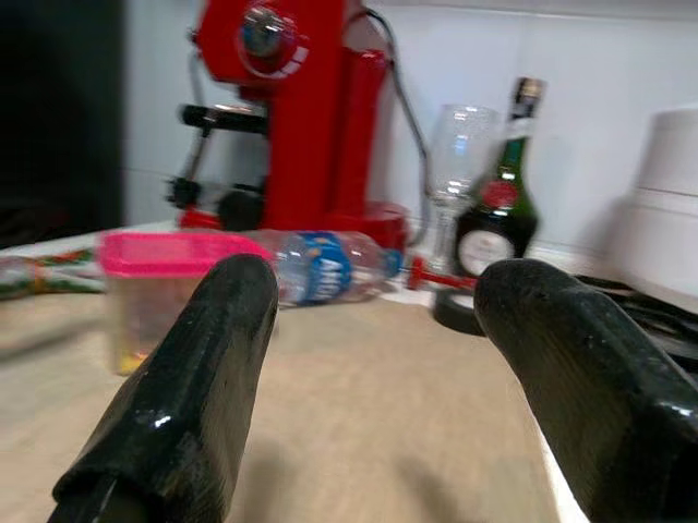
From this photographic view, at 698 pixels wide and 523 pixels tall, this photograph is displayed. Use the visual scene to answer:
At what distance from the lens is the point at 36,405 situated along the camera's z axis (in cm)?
21.1

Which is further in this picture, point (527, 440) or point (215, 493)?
point (527, 440)

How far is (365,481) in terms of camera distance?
19.3cm

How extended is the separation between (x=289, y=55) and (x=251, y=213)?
0.168 m

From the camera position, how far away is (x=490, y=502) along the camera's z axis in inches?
7.54

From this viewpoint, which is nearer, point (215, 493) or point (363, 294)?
point (215, 493)

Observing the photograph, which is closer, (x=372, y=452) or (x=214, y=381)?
(x=214, y=381)

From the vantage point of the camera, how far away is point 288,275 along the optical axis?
364 millimetres

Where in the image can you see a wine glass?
[458, 163]

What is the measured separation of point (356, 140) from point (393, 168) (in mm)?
168

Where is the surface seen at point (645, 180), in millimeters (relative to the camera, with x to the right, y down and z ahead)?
(292, -77, 437)

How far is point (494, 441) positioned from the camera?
23.6 centimetres

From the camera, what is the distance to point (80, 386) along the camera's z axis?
0.758 ft

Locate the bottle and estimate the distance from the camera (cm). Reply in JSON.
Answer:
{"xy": [328, 267], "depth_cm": 37.8}

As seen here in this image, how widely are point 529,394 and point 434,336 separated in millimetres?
291

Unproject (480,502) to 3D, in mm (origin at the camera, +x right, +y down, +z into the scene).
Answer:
(56, 108, 191)

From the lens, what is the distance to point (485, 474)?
20.9cm

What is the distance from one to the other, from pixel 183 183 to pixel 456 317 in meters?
0.410

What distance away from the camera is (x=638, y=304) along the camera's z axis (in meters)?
0.455
